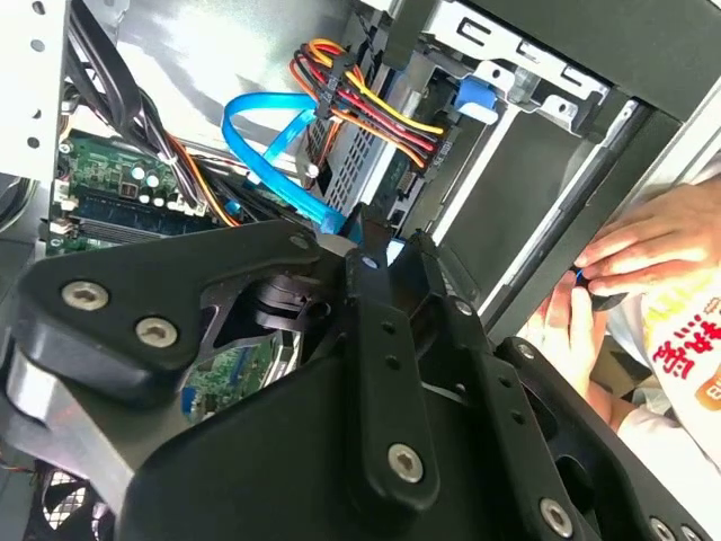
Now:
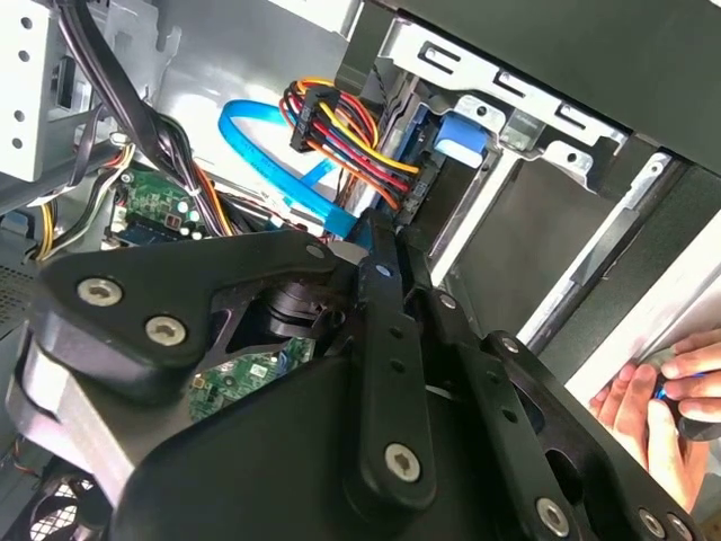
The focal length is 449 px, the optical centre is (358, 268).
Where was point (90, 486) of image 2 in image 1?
hidden
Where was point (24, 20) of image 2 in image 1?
[35, 5]
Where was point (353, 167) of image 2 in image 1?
[384, 132]
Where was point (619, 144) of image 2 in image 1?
[602, 96]
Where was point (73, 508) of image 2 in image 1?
[83, 491]
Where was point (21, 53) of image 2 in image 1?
[34, 42]
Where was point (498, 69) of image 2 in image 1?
[520, 39]
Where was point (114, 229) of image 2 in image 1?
[65, 207]
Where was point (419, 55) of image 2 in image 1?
[457, 30]
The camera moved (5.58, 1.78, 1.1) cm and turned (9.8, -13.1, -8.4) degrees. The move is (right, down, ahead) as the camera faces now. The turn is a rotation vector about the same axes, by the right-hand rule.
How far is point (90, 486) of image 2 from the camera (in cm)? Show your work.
Match in image 1: hidden, so can't triangulate
Estimated depth ≈ 34.8 cm
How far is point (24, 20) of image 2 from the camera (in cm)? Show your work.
Match in image 1: (35, 5)
Lens distortion: small
With the camera's turn undone = (35, 5) rotated by (-9.8, 13.1, 8.4) degrees = (216, 93)
Parallax in x = 216 - 24 = 192 px
Pixels from centre = 216 - 358 = -142 px
Depth = (focal length · move right - pixels from centre · move ahead) / parallax = (449 · 5.58 - (-142) · 1.1) / 192 = (2505.42 - (-156.2)) / 192 = 2661.62 / 192 = 13.9 cm
